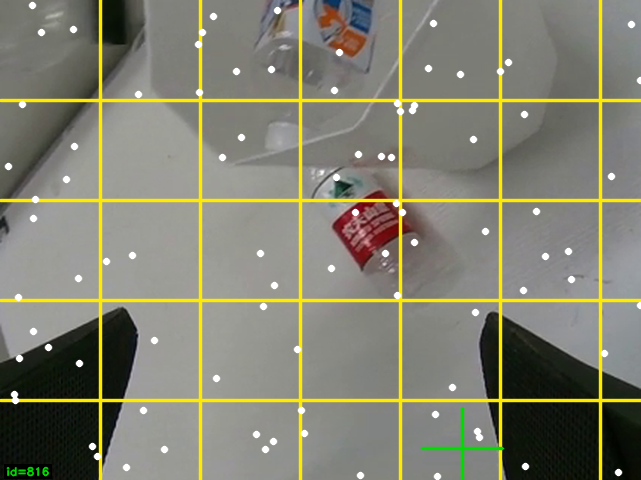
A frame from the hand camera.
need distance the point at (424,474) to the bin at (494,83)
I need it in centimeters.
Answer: 38.0 cm
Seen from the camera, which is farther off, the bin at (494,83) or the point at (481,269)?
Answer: the point at (481,269)
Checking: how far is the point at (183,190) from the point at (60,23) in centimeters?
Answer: 49.3 cm
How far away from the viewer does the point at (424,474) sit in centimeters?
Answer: 56.0 cm
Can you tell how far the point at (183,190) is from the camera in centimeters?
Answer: 75.9 cm
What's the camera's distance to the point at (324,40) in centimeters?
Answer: 33.4 cm
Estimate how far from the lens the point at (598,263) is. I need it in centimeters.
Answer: 47.5 cm
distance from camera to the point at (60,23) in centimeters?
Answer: 27.0 cm
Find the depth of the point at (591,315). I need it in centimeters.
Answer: 47.7 cm
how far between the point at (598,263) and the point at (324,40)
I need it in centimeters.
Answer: 29.9 cm
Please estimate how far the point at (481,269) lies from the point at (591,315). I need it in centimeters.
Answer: 10.2 cm
